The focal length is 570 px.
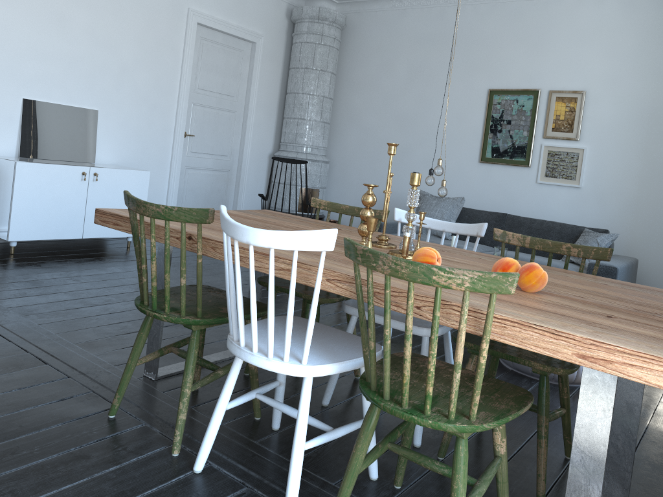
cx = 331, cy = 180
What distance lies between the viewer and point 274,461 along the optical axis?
1905 mm

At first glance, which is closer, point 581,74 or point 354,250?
point 354,250

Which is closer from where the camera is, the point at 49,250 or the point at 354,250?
the point at 354,250

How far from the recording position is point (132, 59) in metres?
5.64

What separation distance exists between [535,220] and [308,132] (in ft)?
9.53

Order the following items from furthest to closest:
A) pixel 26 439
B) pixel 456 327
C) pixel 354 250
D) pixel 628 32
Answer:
pixel 628 32, pixel 26 439, pixel 354 250, pixel 456 327

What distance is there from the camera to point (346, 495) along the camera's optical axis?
1.51m

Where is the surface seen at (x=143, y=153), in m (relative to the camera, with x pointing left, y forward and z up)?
(1.94, 5.87, 0.28)

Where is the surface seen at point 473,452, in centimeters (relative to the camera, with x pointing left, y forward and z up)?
(-53, 215, -102)

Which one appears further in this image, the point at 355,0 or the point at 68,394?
the point at 355,0

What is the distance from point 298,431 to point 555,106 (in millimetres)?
5088

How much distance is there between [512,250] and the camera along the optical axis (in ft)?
18.4

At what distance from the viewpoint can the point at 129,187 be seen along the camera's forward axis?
16.9ft

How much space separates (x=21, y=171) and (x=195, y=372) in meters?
2.83

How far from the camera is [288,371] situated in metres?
1.60

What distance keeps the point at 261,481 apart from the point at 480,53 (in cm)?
549

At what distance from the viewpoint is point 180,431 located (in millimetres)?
1879

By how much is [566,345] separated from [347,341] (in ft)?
2.65

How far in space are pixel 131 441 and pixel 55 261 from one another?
287 centimetres

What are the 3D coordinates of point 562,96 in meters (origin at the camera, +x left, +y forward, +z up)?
(-2.35, 5.81, 0.85)

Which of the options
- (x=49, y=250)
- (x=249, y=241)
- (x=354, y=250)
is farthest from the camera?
(x=49, y=250)

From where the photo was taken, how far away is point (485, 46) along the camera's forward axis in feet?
20.8

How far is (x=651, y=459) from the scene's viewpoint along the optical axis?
2.26m
